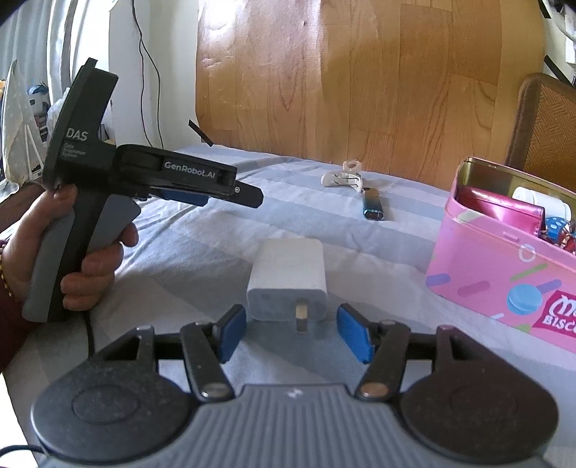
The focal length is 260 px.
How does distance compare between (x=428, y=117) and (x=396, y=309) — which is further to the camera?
(x=428, y=117)

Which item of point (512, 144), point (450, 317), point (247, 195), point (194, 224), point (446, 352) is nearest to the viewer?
point (446, 352)

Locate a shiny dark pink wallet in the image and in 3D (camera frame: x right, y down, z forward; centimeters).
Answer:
(500,211), at (19.9, -3.4, 20.0)

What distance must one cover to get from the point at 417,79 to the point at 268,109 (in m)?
0.310

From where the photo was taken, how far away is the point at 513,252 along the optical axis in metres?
0.128

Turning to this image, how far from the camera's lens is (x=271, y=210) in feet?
0.989

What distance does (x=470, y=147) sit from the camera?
0.375m

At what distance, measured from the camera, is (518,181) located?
311 millimetres

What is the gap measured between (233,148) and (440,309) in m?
0.590

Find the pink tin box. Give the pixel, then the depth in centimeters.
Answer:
(504, 266), 13.6 centimeters

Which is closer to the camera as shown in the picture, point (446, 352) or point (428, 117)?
point (446, 352)

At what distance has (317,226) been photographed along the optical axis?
26.9cm

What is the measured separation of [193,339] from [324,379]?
0.080 metres

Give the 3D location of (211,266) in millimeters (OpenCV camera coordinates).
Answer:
(-66, 17, 211)

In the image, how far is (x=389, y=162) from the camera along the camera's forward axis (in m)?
0.467

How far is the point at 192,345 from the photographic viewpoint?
75 millimetres

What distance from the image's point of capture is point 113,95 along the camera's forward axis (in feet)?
1.827

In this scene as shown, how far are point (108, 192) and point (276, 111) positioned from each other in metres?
0.451

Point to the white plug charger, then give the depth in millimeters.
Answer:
(288, 277), 141 millimeters

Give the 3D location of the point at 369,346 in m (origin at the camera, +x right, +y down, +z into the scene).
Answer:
(0.028, 0.036, 0.089)
